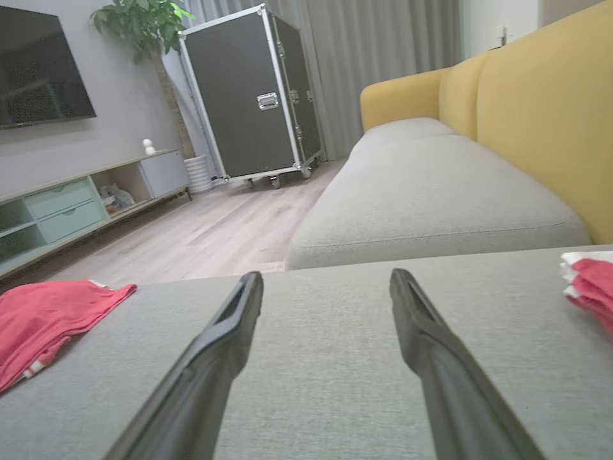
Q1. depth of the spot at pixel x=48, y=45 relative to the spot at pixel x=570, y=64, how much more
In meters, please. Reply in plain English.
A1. The spot at pixel x=48, y=45 is farther from the camera than the spot at pixel x=570, y=64 by 1.666 meters.

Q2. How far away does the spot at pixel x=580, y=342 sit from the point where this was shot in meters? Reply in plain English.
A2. The range from the camera to the spot at pixel x=580, y=342 is 0.217 meters.

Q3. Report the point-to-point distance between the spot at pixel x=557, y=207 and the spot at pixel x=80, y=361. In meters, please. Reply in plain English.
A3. The distance of the spot at pixel x=557, y=207 from the spot at pixel x=80, y=361 is about 0.752 meters.

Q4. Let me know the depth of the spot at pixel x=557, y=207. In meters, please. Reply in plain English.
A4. The image puts the spot at pixel x=557, y=207 at a depth of 0.546 meters.

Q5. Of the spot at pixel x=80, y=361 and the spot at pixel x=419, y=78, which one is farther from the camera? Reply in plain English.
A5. Comparing the spot at pixel x=419, y=78 with the spot at pixel x=80, y=361, the object at greater depth is the spot at pixel x=419, y=78.

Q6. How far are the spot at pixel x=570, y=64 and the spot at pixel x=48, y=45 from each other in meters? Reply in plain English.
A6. The direct distance between the spot at pixel x=570, y=64 and the spot at pixel x=48, y=45 works out to 2.981 meters.

